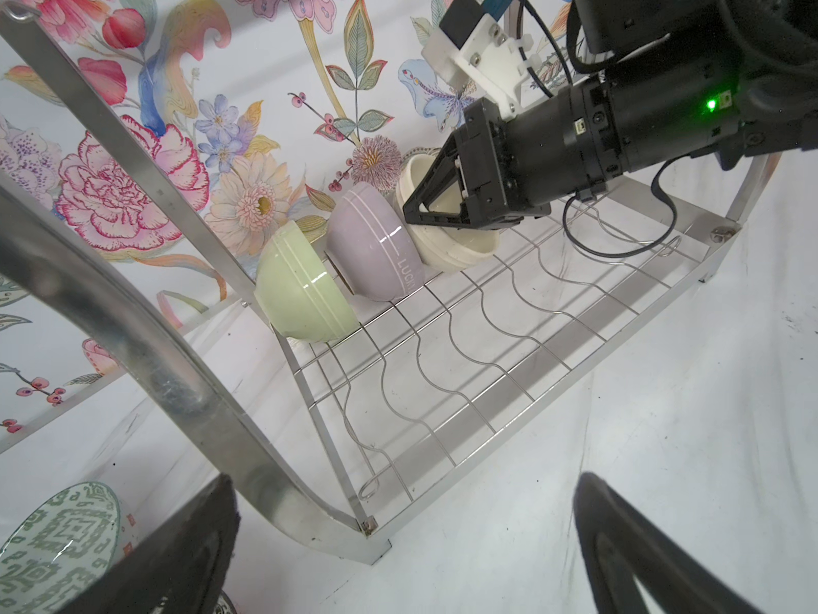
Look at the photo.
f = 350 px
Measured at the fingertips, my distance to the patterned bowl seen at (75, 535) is 0.39 m.
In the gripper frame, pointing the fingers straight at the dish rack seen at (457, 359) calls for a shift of 0.05 m right and 0.12 m down.
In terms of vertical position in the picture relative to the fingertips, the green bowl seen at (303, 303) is further up.
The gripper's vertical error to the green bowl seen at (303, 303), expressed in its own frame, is 0.04 m down.
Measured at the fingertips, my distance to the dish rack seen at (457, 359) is 0.26 m.
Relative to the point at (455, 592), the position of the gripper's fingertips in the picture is higher.
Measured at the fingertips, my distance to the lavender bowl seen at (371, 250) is 0.22 m.
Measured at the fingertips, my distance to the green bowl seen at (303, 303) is 0.22 m.
